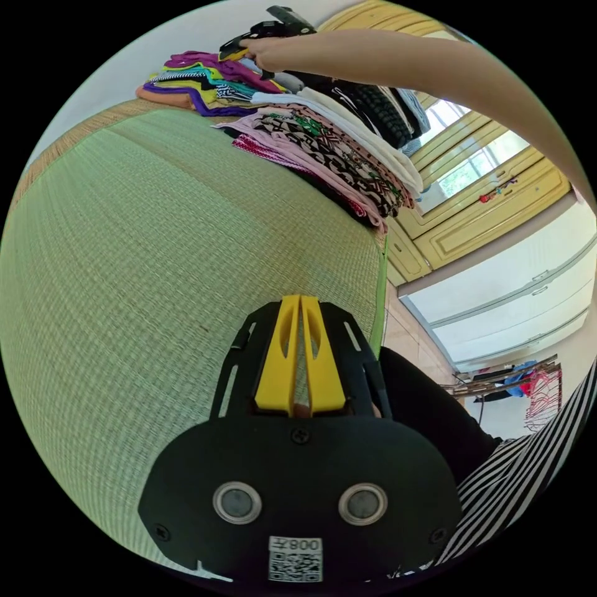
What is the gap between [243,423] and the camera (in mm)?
50
